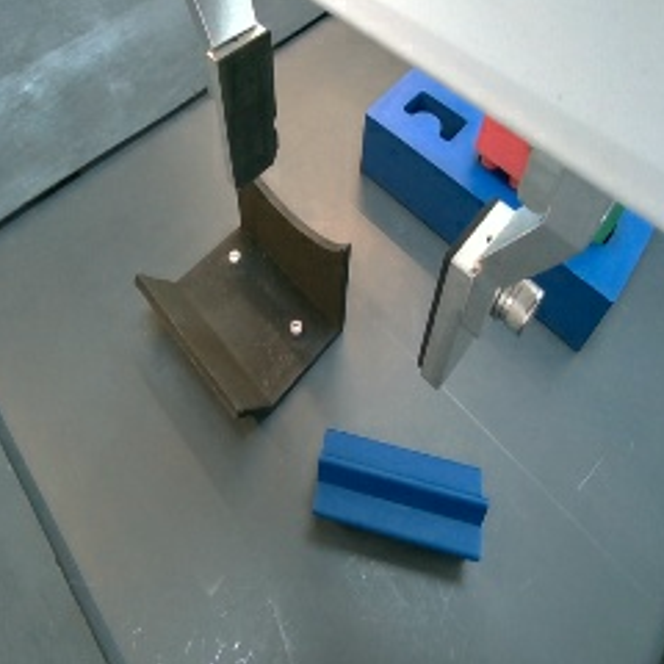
Please report the distance between the lens and the point at (26, 109).
Somewhere near 38.1 centimeters.
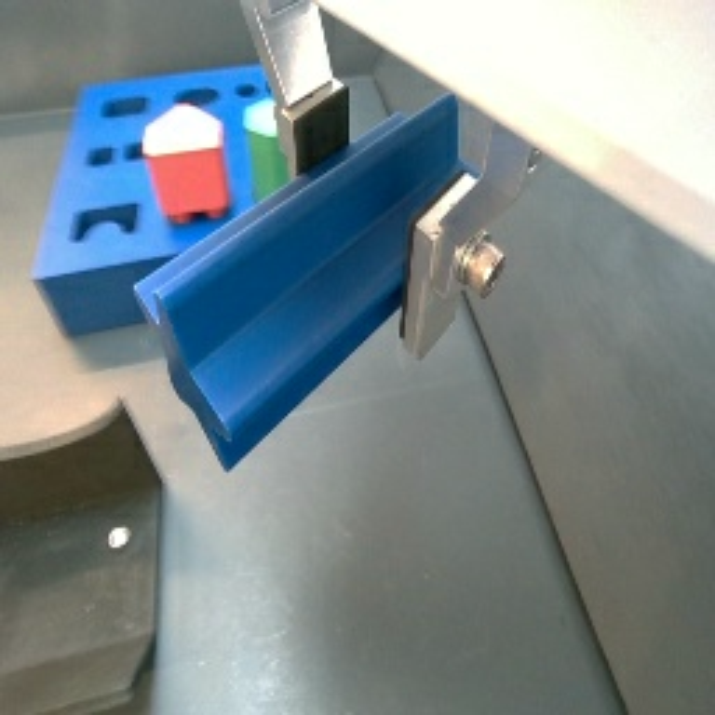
Please report the distance between the lens and the point at (364, 451).
Somewhere near 31.1 centimeters.
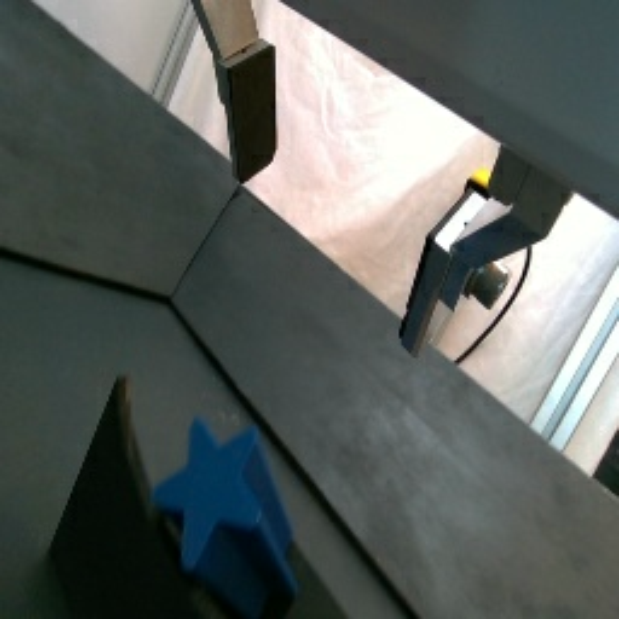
Please report the distance between the lens and the point at (124, 523).
Somewhere near 15.5 centimeters.
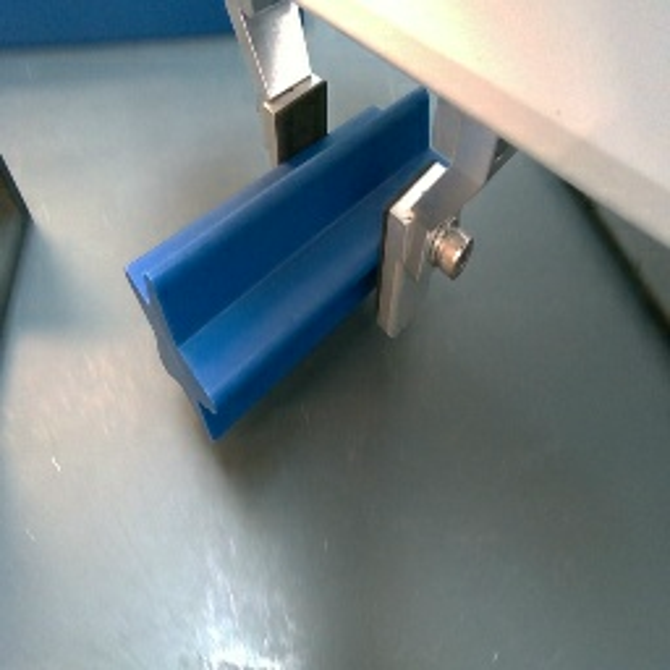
Please report the distance between the lens and the point at (213, 323).
Somewhere near 10.7 centimeters.
